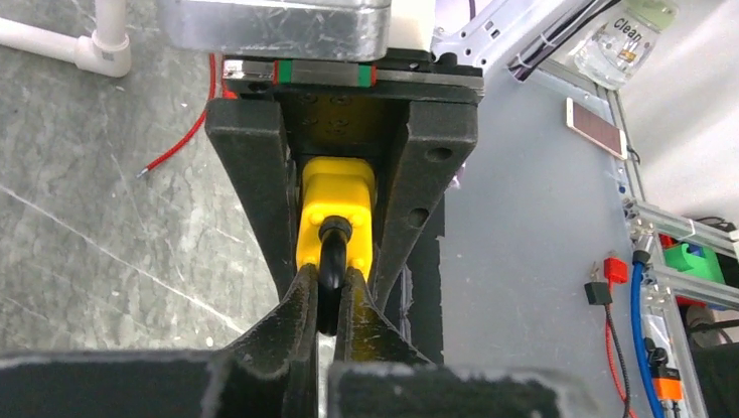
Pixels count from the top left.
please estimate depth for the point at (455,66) The depth is 0.137 meters.
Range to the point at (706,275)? 0.786 meters, roughly.
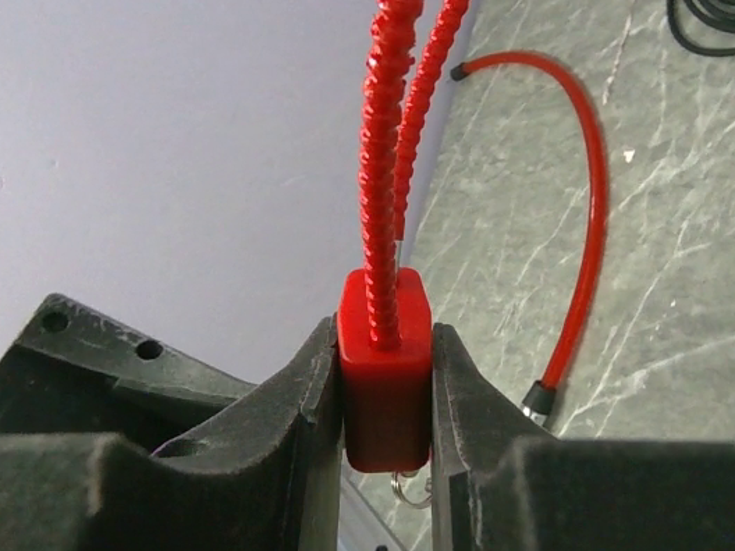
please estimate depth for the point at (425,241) The depth is 0.755 meters.
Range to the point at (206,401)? 0.199 meters, roughly.
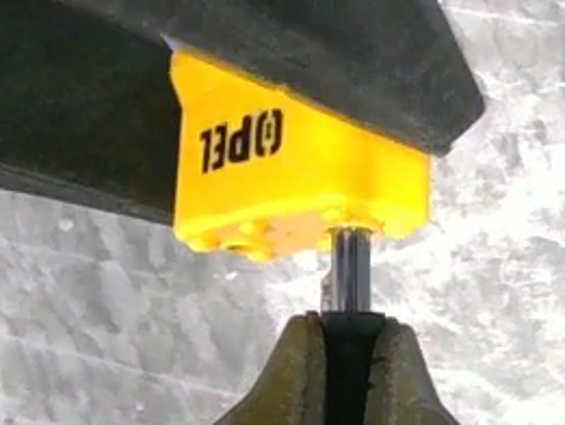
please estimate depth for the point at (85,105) The depth is 0.163 meters.
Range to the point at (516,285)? 0.322 meters, roughly.
